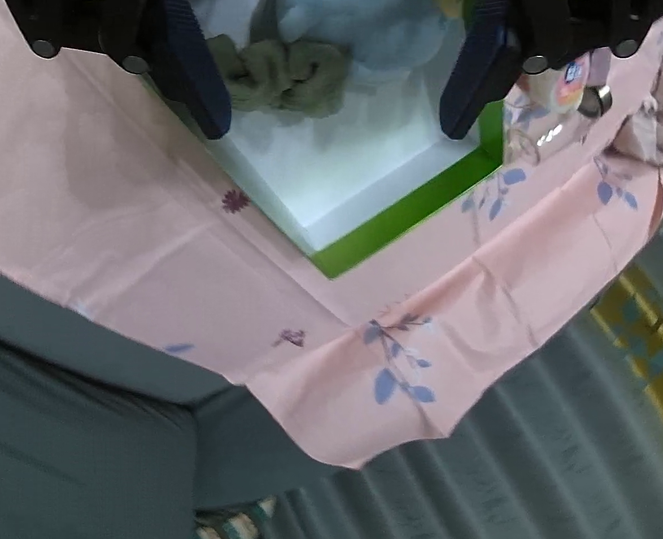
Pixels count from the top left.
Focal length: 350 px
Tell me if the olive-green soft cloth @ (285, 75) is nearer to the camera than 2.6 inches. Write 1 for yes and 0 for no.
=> 0
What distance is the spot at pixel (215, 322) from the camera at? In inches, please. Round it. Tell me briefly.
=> Roughly 17 inches.
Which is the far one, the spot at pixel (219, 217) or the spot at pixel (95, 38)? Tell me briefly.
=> That would be the spot at pixel (219, 217).
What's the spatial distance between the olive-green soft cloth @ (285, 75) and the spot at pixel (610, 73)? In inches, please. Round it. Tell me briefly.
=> Best guess: 22 inches.
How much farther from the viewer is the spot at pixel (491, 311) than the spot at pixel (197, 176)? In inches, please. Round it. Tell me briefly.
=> 12 inches.
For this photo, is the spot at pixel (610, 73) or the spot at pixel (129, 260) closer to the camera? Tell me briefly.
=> Pretty sure it's the spot at pixel (129, 260).
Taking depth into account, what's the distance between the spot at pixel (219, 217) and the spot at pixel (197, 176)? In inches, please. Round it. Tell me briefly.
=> Best guess: 2 inches.
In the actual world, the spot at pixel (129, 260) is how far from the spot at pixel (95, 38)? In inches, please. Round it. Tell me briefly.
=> Roughly 11 inches.
